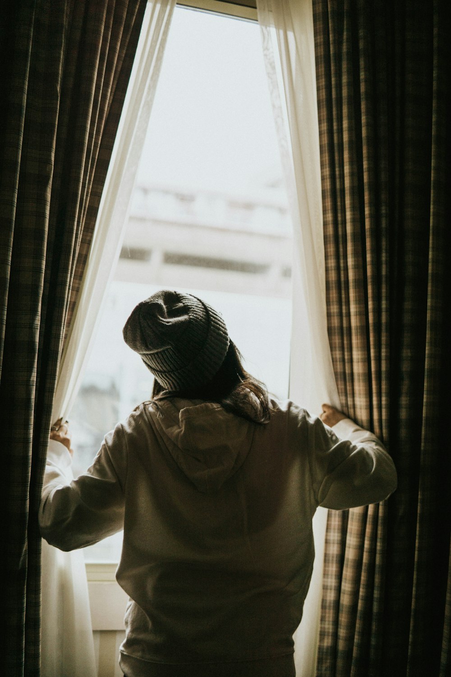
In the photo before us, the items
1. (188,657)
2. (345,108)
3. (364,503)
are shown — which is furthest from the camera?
(345,108)

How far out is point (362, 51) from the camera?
152 centimetres

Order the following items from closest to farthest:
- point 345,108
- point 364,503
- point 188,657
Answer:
point 188,657
point 364,503
point 345,108

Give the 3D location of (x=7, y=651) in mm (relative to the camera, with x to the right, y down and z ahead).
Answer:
(-513, 735, 1179)

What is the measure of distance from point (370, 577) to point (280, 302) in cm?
92

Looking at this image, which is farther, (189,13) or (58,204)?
(189,13)

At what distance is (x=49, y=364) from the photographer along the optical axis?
126cm

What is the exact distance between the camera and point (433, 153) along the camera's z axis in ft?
5.09

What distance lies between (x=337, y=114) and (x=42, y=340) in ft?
3.59

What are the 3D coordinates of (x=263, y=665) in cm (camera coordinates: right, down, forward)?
(8, 68, 104)

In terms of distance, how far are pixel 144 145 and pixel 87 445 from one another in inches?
39.8

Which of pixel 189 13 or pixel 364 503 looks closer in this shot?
pixel 364 503

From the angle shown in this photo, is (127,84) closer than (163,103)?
Yes

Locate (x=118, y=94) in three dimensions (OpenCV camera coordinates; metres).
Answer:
(-0.30, -0.68, 1.39)

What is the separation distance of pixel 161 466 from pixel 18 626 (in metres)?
0.55

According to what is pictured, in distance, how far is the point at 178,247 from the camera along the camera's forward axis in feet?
5.59

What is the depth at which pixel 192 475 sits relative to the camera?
1.04 m

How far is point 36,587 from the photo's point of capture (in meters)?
1.21

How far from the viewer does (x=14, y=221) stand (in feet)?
4.00

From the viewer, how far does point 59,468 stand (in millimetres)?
1288

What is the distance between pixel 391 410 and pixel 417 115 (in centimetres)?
92

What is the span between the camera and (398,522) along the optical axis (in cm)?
149

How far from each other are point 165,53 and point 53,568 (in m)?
1.59
